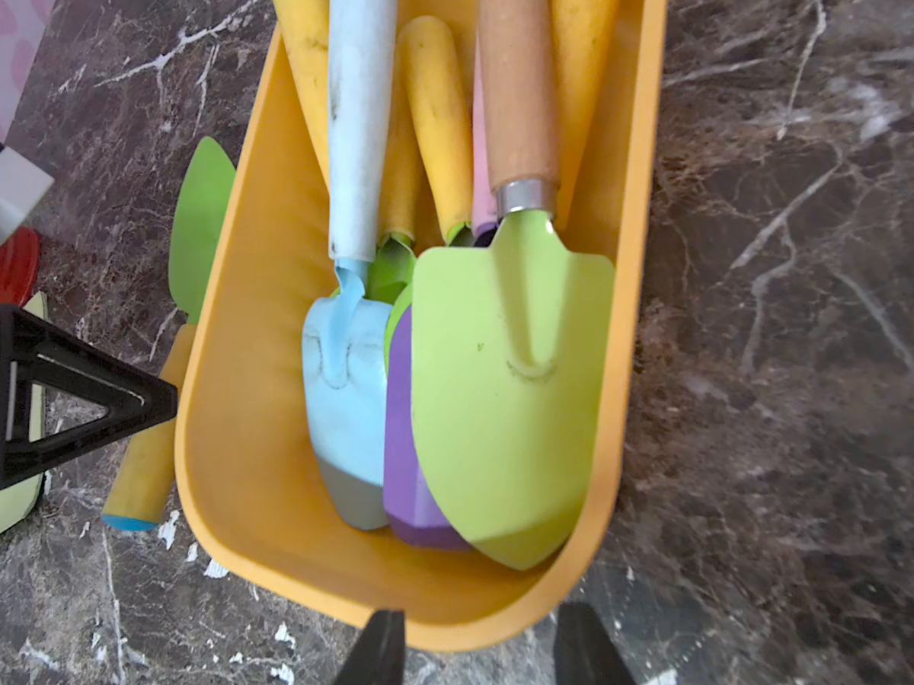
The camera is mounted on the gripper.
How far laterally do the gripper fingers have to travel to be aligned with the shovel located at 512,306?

Right 12 millimeters

